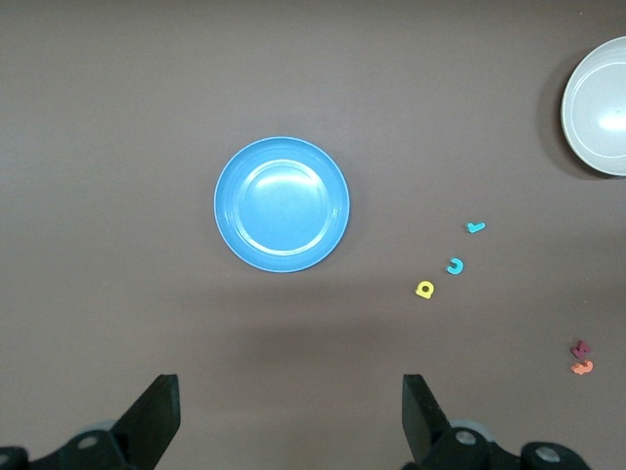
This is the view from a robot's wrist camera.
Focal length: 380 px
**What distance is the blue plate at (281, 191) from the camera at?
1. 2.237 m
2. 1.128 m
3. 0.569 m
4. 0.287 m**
3

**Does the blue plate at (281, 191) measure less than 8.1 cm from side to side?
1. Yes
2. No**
2

